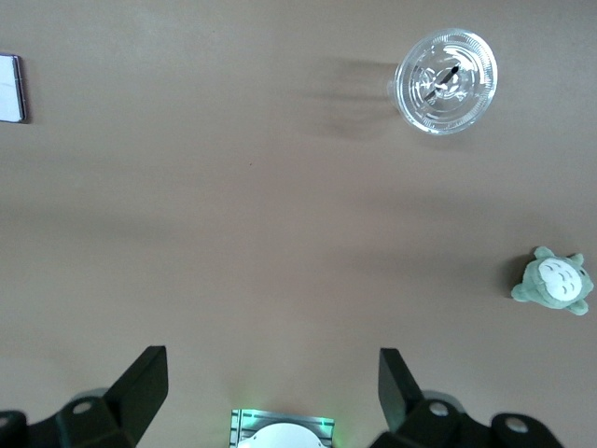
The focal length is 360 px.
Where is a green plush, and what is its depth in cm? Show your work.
Location: (556, 282)
Opposite edges: (548, 307), (560, 257)
Size in the image = sqrt((560 - 548)^2 + (307 - 257)^2) = 51 px
True size ≈ 7.6 cm
Distance from the camera = focal length * true size / size in the image = 360 * 7.6 / 51 = 53.6 cm
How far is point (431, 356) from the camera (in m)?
0.63
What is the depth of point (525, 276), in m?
0.55
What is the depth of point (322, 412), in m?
0.68
